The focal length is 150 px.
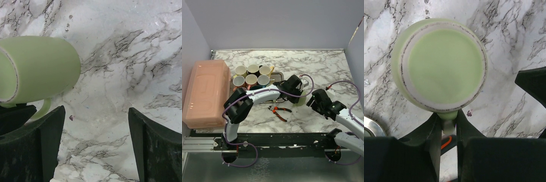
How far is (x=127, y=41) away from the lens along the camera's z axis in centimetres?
18.9

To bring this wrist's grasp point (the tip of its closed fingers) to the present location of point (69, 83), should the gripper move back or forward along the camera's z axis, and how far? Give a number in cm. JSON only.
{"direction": "forward", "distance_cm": 6.5}

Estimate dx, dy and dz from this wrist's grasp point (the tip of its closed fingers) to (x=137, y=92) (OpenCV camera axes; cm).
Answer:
(5.9, -1.8, 5.2)

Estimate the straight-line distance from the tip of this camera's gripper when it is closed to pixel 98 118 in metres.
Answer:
0.089

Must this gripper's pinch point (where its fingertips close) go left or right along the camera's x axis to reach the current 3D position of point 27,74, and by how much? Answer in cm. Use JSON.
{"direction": "left", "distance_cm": 6.4}

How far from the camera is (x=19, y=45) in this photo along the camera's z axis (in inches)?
5.75

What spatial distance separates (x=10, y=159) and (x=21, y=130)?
0.102ft

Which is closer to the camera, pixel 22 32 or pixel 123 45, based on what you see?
pixel 123 45

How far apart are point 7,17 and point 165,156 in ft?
0.966

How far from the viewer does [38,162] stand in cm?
9.2

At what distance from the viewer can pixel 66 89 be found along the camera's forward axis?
0.732 feet

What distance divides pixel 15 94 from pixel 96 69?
0.366 ft

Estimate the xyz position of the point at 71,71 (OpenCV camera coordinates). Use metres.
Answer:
(-0.026, -0.027, 0.202)

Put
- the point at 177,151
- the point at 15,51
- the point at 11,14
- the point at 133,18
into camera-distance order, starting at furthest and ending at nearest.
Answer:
the point at 11,14 > the point at 133,18 > the point at 15,51 > the point at 177,151

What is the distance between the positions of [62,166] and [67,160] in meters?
0.025

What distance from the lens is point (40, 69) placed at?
155 millimetres

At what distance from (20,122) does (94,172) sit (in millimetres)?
162

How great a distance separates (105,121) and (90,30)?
134mm

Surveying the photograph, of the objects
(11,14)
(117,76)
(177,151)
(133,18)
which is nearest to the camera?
(177,151)

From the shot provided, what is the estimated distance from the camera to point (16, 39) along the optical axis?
0.501ft

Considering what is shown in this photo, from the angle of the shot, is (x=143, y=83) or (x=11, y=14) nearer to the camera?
(x=143, y=83)

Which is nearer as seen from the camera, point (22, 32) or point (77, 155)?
point (22, 32)

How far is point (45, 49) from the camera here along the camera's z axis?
0.546 feet

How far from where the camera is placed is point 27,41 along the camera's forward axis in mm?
156

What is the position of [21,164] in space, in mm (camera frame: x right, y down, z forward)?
(-34, 36, 74)

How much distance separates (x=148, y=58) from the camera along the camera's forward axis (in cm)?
18.5

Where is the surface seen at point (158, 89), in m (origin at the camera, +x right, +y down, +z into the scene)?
(0.088, -0.003, 0.189)
